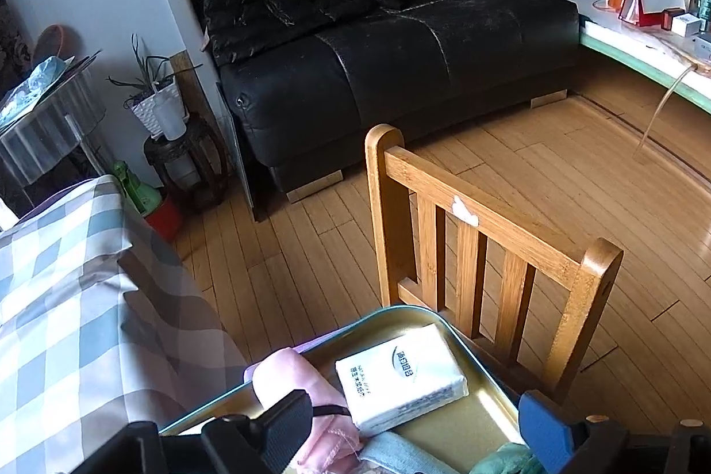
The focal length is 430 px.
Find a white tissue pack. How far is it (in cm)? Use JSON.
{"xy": [408, 376], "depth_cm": 25.7}
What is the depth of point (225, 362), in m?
0.50
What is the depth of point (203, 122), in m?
0.97
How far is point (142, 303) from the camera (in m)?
0.42
